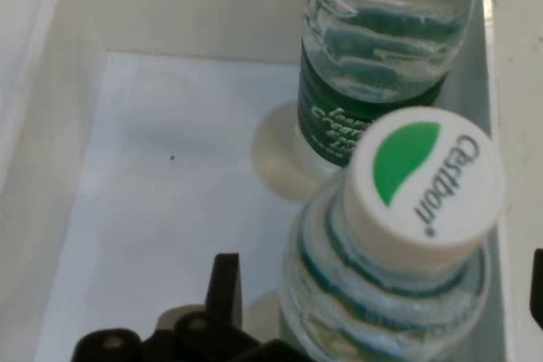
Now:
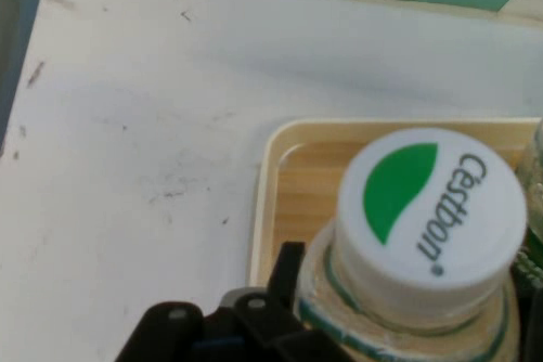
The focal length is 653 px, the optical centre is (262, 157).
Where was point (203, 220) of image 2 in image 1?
out of view
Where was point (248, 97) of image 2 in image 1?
out of view
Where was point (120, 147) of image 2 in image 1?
out of view
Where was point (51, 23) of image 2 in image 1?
out of view
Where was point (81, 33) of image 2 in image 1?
out of view
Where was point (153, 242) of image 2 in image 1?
out of view
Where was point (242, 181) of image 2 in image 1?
out of view
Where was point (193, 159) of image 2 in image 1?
out of view
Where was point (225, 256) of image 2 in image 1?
out of view
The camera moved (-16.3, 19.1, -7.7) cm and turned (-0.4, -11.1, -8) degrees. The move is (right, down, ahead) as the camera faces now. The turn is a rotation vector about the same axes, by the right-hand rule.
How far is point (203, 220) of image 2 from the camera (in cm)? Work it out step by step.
In image 1: out of view, so can't triangulate
Depth ≈ 35.0 cm
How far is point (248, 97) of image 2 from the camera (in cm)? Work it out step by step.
In image 1: out of view, so can't triangulate
Depth ≈ 38.1 cm
